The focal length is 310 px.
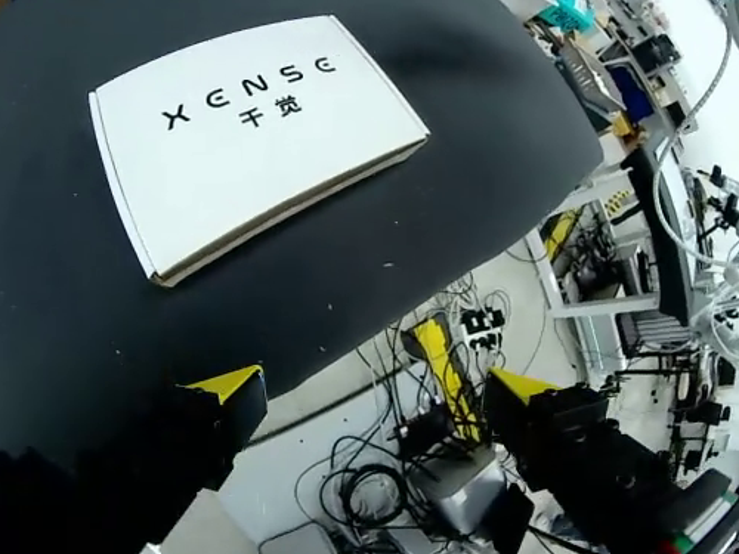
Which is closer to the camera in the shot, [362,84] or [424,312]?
[362,84]

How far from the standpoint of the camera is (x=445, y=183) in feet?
0.829

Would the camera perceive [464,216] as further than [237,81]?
Yes

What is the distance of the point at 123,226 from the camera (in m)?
0.150

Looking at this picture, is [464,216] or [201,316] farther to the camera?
[464,216]

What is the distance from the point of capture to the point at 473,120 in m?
0.284

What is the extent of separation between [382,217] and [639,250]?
6.812ft

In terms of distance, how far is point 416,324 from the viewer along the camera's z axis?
3.449 feet

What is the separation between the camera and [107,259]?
0.470 feet

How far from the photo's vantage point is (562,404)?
6.3cm

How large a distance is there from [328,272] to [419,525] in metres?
1.055

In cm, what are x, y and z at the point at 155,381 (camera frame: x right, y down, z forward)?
(-12.7, 6.4, 14.7)

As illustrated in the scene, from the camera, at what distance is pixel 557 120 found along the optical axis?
0.370 metres

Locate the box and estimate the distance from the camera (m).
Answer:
[256, 144], 0.154 m

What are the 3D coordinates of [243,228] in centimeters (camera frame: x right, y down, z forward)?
(-6.6, -2.5, 15.2)

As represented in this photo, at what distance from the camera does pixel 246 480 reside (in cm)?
70.3

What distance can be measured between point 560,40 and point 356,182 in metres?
1.489

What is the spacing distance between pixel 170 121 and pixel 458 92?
28.0 cm
